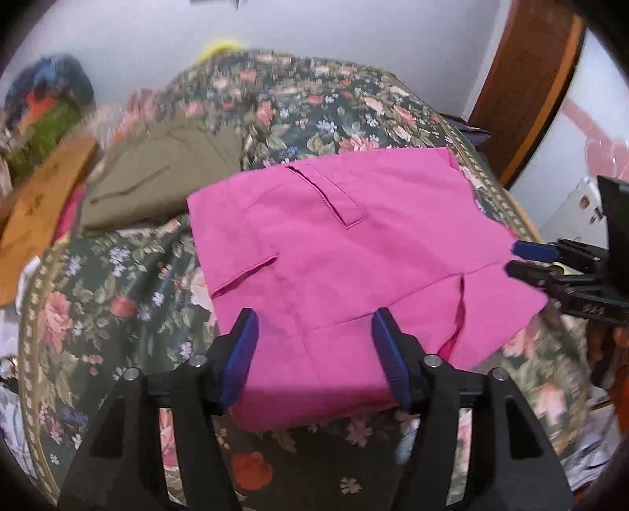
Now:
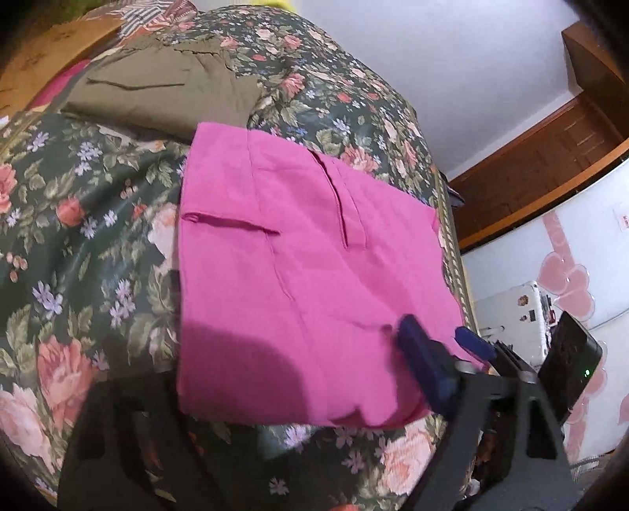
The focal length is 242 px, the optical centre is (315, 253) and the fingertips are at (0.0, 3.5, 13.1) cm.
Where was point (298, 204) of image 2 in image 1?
[290, 217]
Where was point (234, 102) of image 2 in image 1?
[219, 156]
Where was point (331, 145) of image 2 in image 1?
[325, 147]
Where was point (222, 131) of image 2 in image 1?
[207, 194]
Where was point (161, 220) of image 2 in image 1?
[197, 284]
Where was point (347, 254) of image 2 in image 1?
[350, 233]
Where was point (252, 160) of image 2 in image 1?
[237, 205]
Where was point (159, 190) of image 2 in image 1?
[187, 260]
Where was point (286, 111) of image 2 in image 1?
[270, 139]
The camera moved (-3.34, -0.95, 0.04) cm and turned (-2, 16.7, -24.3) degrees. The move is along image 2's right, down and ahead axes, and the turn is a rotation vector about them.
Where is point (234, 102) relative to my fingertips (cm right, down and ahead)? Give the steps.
Match in image 1: (219, 156)
Lens distortion: too large to triangulate
Depth by eye: about 21.5 cm
Right of the camera: about -8.8 cm
Down from the camera: about -16.5 cm
From the fingertips = (right, down, depth) - fingertips = (-8.8, -16.5, 21.5) - (0.0, 3.5, 13.1) = (-8.8, -20.0, 8.4) cm
Between the fingers? no
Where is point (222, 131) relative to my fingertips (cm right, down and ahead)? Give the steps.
Match in image 1: (207, 194)
Lens distortion: too large to triangulate
Depth by eye: about 15.5 cm
Right of the camera: about -7.0 cm
Down from the camera: about -9.1 cm
From the fingertips = (right, down, depth) - fingertips = (-7.0, -9.1, 15.5) - (0.0, 3.5, 13.1) = (-7.0, -12.6, 2.4) cm
Between the fingers? no
